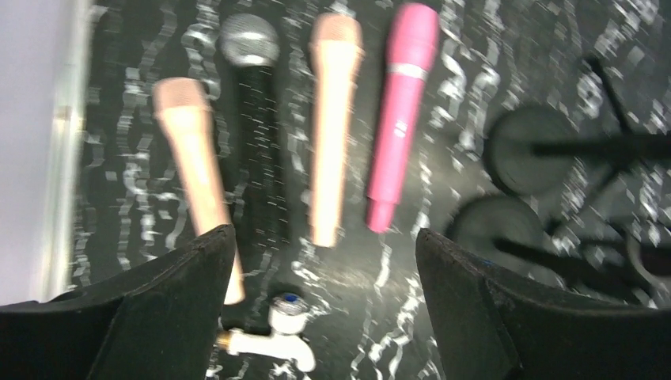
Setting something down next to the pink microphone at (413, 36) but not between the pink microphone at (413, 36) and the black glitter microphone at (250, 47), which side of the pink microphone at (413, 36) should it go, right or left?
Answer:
Right.
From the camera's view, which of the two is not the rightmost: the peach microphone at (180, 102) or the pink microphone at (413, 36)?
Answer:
The peach microphone.
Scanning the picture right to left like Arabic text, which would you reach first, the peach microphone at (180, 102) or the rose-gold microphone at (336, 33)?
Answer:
The rose-gold microphone.
